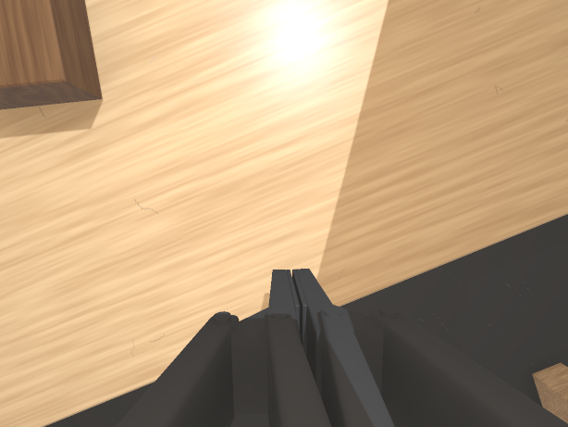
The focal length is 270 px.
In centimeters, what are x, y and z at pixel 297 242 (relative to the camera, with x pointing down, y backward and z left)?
(1.6, -14.6, -0.7)

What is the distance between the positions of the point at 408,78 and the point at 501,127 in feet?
0.188

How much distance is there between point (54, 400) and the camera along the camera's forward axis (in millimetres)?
150

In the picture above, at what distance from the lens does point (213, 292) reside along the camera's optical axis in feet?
0.481

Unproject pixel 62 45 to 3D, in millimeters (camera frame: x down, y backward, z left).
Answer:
(-69, -107, 91)

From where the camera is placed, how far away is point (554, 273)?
0.988 meters

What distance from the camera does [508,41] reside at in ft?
0.455

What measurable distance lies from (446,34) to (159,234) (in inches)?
7.12

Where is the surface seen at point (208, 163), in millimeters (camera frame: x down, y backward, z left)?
(-26, -138, 40)

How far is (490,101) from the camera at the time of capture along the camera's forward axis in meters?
0.142

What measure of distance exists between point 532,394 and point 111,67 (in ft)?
5.170

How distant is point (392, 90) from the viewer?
13.9 centimetres

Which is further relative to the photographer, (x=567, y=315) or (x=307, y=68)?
(x=567, y=315)

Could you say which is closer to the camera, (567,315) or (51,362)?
(51,362)

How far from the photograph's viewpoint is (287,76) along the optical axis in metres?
0.135

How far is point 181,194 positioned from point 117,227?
0.038 meters

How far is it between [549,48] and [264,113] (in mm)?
152

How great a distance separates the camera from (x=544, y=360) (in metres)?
1.029

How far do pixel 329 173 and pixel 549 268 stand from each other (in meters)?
1.277

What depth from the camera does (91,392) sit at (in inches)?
5.91
